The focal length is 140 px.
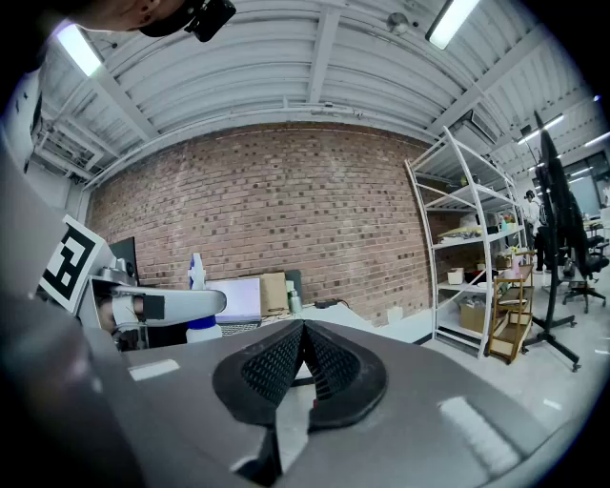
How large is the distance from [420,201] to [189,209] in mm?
2220

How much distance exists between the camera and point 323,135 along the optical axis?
126.8 centimetres

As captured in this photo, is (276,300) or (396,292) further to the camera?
(396,292)

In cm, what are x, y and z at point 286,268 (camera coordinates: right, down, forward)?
(-14.7, 18.6, 107.7)

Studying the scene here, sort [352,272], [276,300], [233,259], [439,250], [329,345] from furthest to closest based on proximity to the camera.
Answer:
[439,250]
[352,272]
[233,259]
[276,300]
[329,345]

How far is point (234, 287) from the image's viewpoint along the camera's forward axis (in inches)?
30.35

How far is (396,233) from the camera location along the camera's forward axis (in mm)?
1233

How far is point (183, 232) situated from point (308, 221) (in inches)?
41.89

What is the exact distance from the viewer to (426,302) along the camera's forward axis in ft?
3.902

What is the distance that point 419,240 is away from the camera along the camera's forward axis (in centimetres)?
126.2

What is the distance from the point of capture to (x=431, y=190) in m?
1.325

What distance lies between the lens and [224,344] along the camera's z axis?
60 millimetres

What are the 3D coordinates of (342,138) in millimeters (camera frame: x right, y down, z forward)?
(388, -1107, 1294)

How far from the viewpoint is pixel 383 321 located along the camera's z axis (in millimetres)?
1112

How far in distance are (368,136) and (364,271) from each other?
1487 millimetres

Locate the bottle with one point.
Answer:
(195, 271)

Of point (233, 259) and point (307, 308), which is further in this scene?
point (233, 259)

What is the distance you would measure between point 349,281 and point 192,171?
173.7 centimetres
